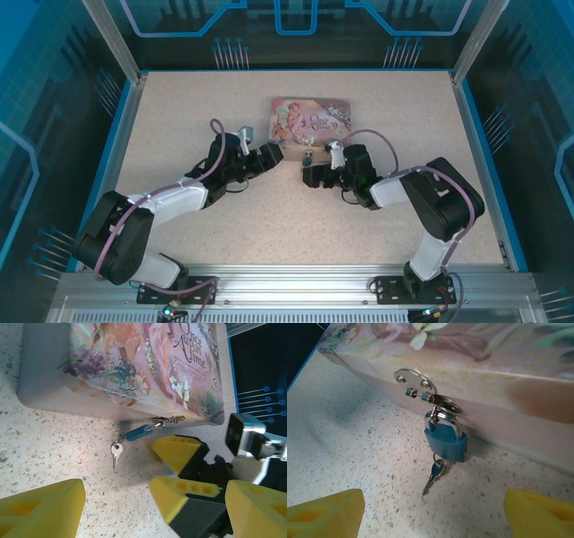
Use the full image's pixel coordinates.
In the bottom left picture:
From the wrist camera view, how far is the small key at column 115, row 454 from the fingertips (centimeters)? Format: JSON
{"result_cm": 14}

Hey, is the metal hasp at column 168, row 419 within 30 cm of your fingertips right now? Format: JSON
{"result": true}

